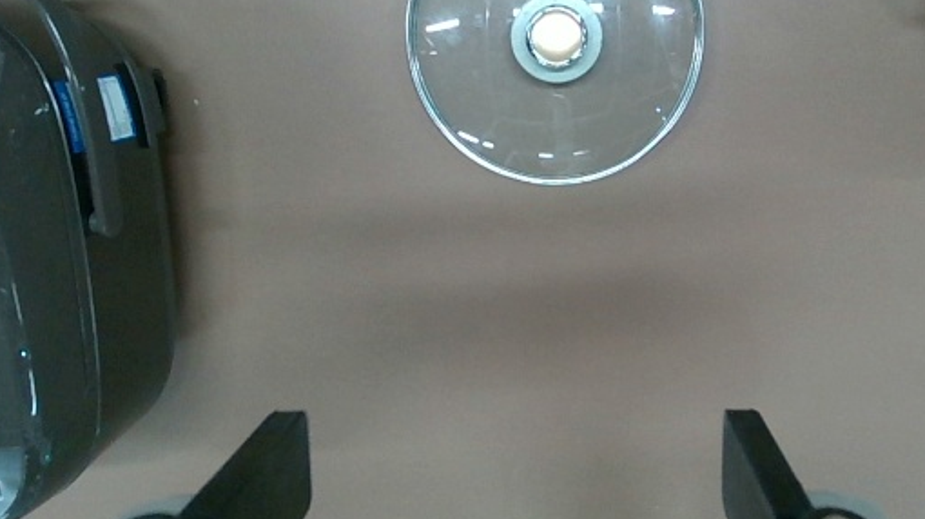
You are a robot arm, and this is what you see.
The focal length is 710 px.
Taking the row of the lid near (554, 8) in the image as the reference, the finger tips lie below it.
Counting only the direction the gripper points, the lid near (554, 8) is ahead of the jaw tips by 382 millimetres.
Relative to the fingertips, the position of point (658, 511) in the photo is lower.
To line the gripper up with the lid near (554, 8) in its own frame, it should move 3 millimetres to the right and 144 millimetres up.
